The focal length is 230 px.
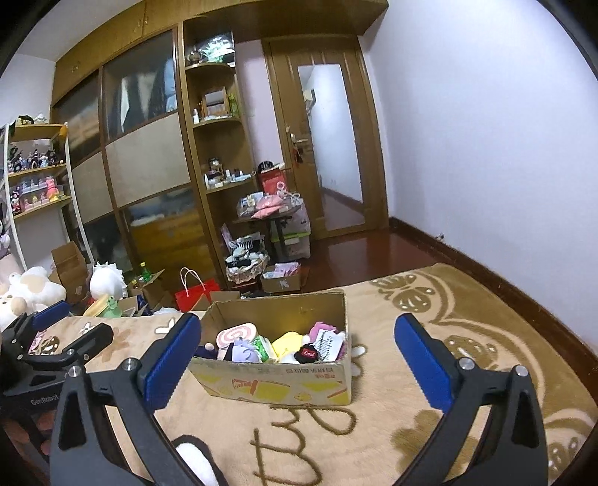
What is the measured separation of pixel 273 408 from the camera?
0.952 ft

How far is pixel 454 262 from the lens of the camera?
1.318m

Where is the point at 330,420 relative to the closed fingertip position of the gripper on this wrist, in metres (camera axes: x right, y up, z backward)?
(0.043, -0.202, -0.125)

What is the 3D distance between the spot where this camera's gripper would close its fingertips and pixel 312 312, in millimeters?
266

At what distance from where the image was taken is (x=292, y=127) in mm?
1803

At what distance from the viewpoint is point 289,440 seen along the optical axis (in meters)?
0.234

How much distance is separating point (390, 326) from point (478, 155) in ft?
3.814

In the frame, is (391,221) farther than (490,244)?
Yes

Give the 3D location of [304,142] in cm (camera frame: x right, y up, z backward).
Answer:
(5.2, 91.5, -185.6)

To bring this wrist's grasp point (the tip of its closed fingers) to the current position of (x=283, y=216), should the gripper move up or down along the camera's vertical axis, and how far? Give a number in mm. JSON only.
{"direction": "up", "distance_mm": 230}

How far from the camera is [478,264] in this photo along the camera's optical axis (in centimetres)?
108.3

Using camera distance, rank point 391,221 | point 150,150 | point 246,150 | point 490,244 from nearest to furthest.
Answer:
1. point 490,244
2. point 150,150
3. point 246,150
4. point 391,221

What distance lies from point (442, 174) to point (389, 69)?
1024mm

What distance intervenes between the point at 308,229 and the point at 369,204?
2.564 ft

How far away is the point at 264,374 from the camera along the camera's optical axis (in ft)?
0.853

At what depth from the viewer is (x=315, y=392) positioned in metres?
0.264

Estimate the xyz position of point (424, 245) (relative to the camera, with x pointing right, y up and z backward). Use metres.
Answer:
(1.026, 0.023, -1.690)

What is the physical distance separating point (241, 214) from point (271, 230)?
0.356 meters

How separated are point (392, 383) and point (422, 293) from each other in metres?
0.252

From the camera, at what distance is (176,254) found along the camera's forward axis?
150.5cm

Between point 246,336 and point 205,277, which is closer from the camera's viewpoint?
point 246,336

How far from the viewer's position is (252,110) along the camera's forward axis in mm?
1701

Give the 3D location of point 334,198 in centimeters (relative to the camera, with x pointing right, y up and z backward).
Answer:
(34.2, 47.0, -212.6)

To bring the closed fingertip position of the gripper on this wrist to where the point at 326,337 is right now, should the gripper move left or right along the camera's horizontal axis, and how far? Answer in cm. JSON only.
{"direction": "right", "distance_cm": 3.9}

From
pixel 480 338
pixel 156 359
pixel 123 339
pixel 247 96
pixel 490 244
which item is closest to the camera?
pixel 156 359

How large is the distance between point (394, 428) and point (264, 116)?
2082 millimetres

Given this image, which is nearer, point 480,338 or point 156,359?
point 156,359
